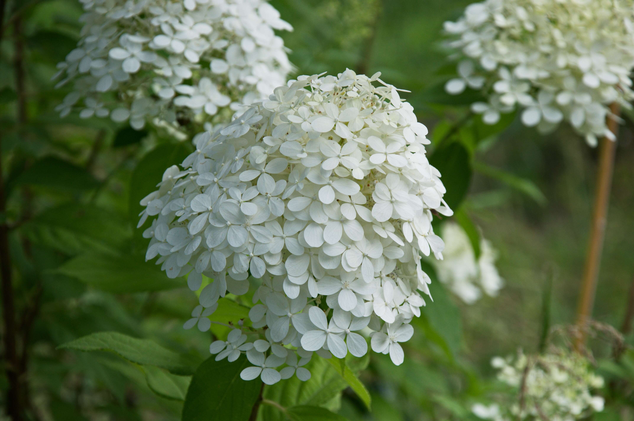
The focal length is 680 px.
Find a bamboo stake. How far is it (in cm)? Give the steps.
Position in the image: (597, 230)
Opposite edges: (578, 350), (614, 102)
Apparent size = sqrt((614 - 578)^2 + (350 - 102)^2) = 251 px
Actual size ≈ 26.8 cm
Depth = focal length * actual size / apparent size = 680 * 26.8 / 251 = 72.6 cm
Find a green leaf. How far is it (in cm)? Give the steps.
Position in the image: (135, 351)
Opposite edges: (61, 344), (196, 364)
Apparent size = sqrt((196 - 61)^2 + (364 - 344)^2) = 136 px
Actual size ≈ 8.4 cm
Depth = focal length * actual size / apparent size = 680 * 8.4 / 136 = 42.0 cm
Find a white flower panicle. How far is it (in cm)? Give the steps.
Position in the image: (306, 222)
Opposite edges: (220, 356), (395, 90)
Apparent size = sqrt((395 - 220)^2 + (356 - 90)^2) = 318 px
Actual size ≈ 18.3 cm
Depth = focal length * actual size / apparent size = 680 * 18.3 / 318 = 39.1 cm
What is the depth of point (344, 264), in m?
0.38
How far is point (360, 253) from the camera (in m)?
0.38
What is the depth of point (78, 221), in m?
0.59
